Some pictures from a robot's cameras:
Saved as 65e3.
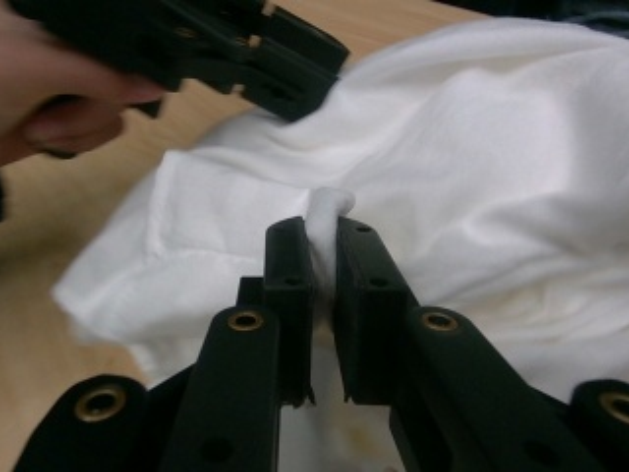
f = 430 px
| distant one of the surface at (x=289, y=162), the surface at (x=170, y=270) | surface at (x=289, y=162) |
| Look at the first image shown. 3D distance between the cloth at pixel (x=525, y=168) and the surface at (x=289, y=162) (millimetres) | 82 |
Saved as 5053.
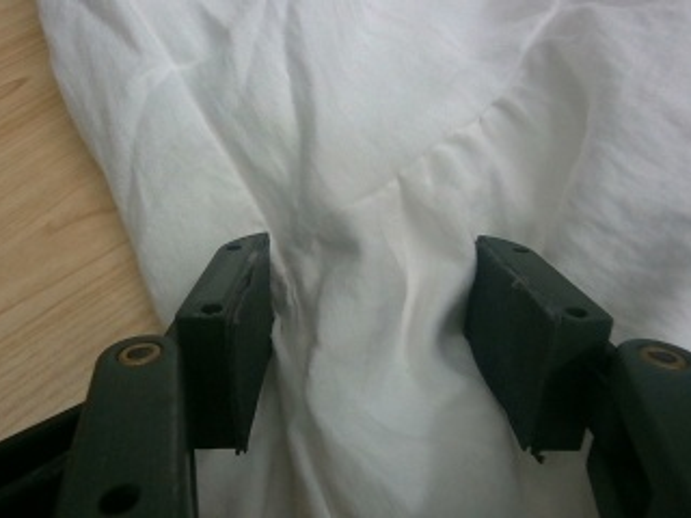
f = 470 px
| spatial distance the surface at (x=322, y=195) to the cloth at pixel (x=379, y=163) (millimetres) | 19 |
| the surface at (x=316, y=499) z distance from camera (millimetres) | 83 |
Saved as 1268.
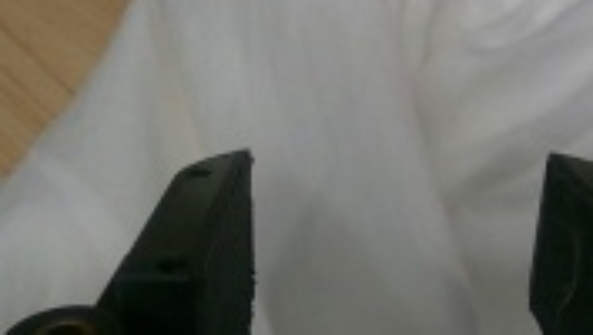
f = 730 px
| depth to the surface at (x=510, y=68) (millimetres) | 180 |
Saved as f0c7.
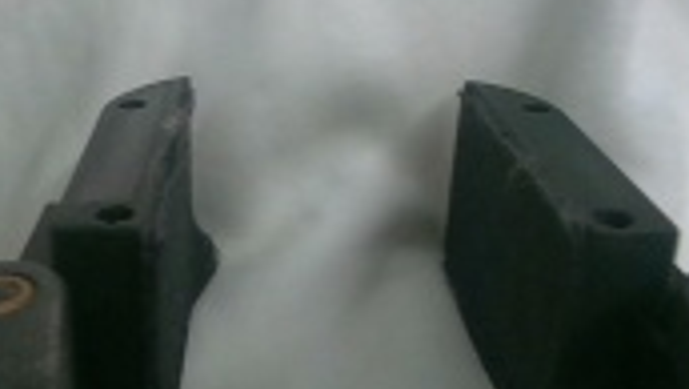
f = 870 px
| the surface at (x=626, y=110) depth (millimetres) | 125 |
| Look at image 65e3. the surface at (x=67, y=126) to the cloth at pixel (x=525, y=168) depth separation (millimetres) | 43 |
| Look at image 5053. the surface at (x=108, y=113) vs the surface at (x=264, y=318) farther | surface at (x=108, y=113) |
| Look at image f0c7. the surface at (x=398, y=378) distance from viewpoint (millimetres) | 105 |
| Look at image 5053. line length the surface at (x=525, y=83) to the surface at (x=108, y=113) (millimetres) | 121 |
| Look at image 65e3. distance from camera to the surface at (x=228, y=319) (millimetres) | 70 |
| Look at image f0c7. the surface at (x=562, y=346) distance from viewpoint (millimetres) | 81 |
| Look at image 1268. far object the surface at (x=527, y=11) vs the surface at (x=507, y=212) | surface at (x=527, y=11) |
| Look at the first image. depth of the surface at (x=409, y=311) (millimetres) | 75 |
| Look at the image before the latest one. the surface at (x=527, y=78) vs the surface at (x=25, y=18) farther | surface at (x=25, y=18) |
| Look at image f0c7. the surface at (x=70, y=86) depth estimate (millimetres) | 140 |
